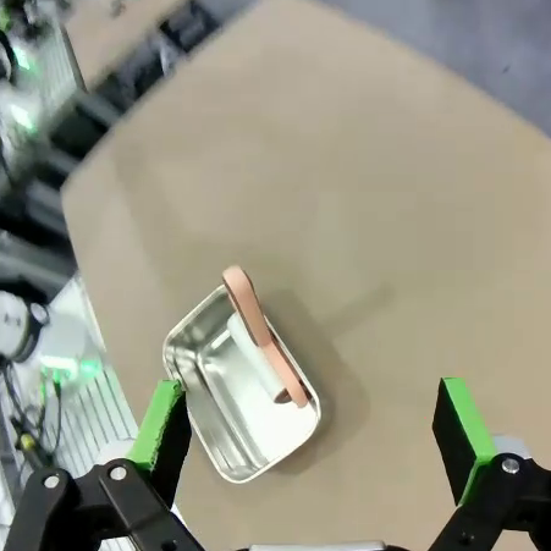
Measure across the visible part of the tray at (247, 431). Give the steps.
Real size ≈ 18.1 cm
Edge pixels: (191, 312), (283, 457)
Size in pixels = √((283 − 191)² + (457 − 312)²) = 172 px
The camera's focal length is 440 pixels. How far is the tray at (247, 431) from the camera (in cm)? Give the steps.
Distance = focal length × real size ÷ size in pixels = 440 × 18.1 ÷ 172 = 46.3 cm
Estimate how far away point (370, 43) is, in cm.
57.3
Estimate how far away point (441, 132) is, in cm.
48.1
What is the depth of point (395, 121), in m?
0.511
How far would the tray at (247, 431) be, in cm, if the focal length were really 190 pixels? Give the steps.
Distance = focal length × real size ÷ size in pixels = 190 × 18.1 ÷ 172 = 20.0 cm
